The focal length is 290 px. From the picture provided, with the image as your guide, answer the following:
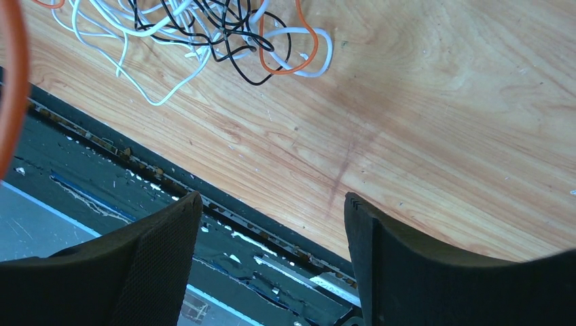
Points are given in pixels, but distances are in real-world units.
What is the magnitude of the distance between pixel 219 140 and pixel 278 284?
0.549ft

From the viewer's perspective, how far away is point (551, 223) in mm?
194

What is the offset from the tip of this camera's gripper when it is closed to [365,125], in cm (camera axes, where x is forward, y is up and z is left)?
(4.8, 4.3, -6.0)

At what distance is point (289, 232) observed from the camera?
0.27 meters

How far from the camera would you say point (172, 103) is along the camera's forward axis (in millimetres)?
230

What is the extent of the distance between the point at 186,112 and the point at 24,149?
0.21m

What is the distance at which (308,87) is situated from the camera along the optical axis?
0.20 metres

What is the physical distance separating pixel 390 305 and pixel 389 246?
0.68 inches

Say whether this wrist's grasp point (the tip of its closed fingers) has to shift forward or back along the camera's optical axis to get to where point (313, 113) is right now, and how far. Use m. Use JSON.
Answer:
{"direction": "forward", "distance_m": 0.053}

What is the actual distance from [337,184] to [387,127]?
58 mm

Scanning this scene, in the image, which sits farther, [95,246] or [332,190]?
[332,190]

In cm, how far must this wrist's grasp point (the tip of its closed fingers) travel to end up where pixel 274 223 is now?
13.1

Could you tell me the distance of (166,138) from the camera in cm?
24.9

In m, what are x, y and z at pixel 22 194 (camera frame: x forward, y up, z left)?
(0.349, -0.040, 0.316)

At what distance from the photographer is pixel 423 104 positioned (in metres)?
0.18

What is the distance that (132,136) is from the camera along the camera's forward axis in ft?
0.85

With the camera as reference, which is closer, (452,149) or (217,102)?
(452,149)

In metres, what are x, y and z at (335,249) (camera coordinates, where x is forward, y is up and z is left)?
(0.258, -0.078, -0.044)

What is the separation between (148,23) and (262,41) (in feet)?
0.28

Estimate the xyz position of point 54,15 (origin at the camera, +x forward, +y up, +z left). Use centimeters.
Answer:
(22.0, 11.1, 17.5)

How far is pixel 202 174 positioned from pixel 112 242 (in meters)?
0.18

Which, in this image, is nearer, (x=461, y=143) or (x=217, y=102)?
(x=461, y=143)

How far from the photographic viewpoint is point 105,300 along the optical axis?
0.07 metres

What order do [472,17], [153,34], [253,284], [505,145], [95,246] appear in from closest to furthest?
[95,246]
[472,17]
[505,145]
[153,34]
[253,284]

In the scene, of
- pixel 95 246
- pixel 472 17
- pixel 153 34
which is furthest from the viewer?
pixel 153 34

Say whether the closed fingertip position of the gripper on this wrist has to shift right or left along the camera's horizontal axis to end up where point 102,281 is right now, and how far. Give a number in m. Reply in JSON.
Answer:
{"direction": "left", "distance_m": 0.036}

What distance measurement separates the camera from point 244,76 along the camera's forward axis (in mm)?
202
